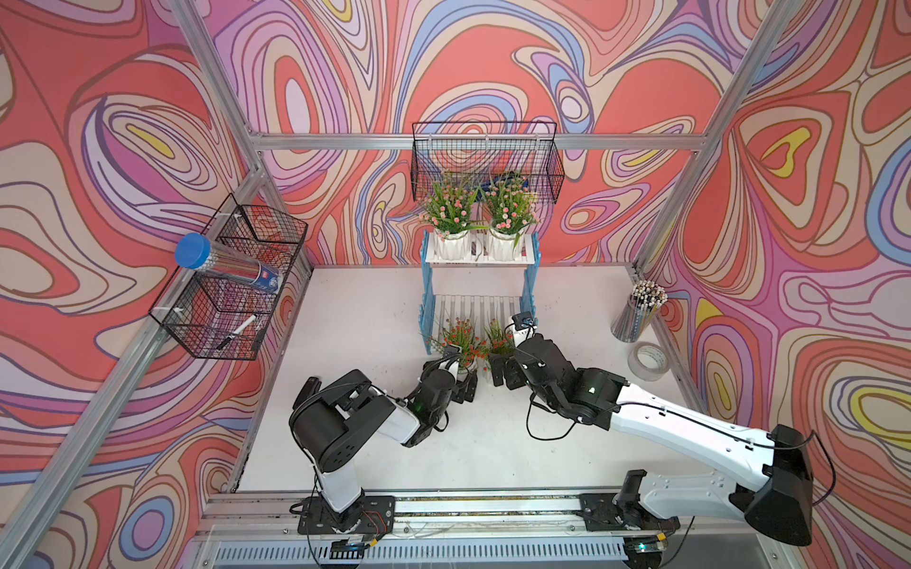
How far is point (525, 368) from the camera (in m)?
0.552
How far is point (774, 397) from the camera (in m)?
0.739
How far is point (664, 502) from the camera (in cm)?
58.7
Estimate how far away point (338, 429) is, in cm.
47.8
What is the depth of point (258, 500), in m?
0.774
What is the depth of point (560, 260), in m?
1.261
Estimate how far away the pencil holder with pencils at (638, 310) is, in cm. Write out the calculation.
Physical size ≈ 18.6 cm
Opposite edges: (620, 337), (656, 284)
Size in pixels = √((656 - 620)² + (337 - 284)²) = 64 px
Focal length ≈ 350 px
Depth = focal length × physical size / size in pixels = 350 × 18.6 / 64 = 101.7 cm
